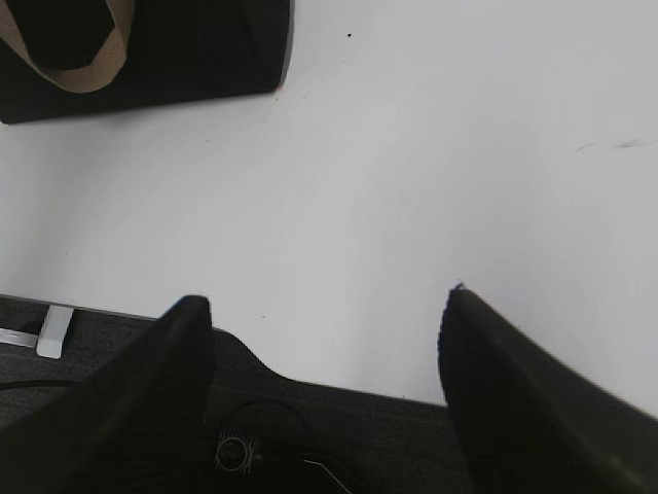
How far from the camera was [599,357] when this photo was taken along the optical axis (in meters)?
0.30

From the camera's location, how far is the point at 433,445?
104.8cm

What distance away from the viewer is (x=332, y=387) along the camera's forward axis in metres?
0.32

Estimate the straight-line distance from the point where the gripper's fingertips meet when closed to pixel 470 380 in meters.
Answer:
0.04

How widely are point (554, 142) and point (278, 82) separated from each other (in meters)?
0.21

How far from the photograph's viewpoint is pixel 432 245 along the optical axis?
33.7 centimetres

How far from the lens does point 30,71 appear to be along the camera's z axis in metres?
0.37

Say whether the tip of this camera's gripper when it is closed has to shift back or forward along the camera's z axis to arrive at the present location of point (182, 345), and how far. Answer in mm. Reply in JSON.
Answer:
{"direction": "back", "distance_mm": 23}

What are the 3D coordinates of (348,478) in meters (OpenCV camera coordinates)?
(0.034, 0.514, 1.046)

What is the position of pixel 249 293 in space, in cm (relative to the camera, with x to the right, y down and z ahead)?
(-5.6, 4.5, 34.6)

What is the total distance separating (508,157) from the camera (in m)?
0.35

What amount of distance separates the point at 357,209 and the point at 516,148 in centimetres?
11.8

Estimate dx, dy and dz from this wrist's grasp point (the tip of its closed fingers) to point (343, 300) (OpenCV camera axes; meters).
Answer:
(0.009, 0.022, 0.212)

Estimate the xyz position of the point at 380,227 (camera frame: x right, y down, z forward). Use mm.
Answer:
(34, 0, 347)

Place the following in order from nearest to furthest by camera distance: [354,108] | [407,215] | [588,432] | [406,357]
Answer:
[588,432]
[406,357]
[407,215]
[354,108]

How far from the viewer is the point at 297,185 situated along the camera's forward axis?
1.210 feet

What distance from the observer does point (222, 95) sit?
39.5 centimetres

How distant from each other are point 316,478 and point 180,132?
0.82 m

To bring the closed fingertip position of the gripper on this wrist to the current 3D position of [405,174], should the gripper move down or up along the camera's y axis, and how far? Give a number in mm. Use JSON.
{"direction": "up", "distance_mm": 64}

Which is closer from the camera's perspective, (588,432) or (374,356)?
(588,432)

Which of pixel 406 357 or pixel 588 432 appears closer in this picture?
pixel 588 432

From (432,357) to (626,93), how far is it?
9.01 inches

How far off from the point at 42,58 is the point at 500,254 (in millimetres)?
341

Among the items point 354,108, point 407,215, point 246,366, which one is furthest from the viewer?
point 246,366

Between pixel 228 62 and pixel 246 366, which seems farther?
pixel 246 366

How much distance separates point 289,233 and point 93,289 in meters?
0.15

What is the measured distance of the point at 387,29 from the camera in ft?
1.33
